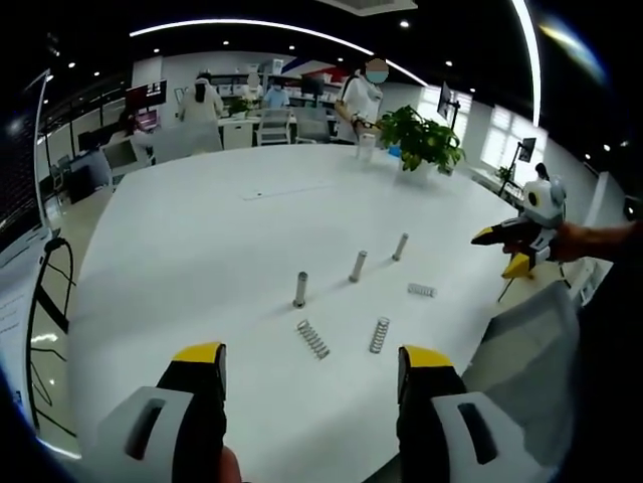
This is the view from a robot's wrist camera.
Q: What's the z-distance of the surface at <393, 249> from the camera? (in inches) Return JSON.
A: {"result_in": 16.5}
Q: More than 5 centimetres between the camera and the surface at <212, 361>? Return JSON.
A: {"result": true}
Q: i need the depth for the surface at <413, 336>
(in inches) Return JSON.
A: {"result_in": 10.3}
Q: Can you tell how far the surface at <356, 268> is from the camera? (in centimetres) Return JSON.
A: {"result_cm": 31.7}
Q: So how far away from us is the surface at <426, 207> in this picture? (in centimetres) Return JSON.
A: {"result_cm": 63.9}
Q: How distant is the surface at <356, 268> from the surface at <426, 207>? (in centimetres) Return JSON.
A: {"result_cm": 48.2}
